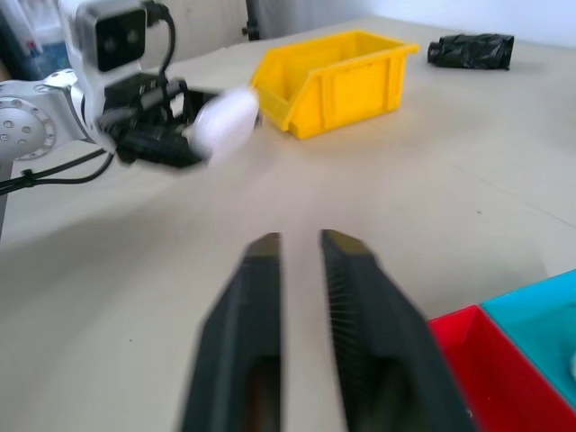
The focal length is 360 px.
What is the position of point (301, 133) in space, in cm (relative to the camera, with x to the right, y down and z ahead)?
(2.2, -9.7, 41.8)

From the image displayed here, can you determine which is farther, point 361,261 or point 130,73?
point 130,73

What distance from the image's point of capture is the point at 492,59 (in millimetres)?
534

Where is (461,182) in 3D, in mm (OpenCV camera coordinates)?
(171, -33, 339)

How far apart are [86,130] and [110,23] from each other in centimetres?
9.3

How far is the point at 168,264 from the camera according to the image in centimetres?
29.1

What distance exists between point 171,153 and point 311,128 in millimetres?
227

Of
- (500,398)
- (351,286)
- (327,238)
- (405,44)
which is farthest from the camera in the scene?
(405,44)

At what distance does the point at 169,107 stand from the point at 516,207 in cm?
30.5

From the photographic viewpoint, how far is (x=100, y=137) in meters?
0.265

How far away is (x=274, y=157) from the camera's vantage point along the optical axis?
0.409 metres

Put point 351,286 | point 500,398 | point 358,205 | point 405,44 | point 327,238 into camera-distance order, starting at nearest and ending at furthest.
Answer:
point 351,286, point 327,238, point 500,398, point 358,205, point 405,44

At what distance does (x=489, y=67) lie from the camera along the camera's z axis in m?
0.545

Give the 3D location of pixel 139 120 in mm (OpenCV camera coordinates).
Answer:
(-108, -72, 266)

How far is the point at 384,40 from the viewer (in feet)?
1.531

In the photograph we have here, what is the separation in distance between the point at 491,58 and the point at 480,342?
0.511m

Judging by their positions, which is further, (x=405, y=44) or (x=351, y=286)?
(x=405, y=44)

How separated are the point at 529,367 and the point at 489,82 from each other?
0.485 m

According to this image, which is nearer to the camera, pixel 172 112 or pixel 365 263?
pixel 365 263

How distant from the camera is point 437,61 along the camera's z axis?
576mm

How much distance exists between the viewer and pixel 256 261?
3.00 inches

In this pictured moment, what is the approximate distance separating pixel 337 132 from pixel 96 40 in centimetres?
28.1

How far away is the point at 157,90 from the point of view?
271 mm
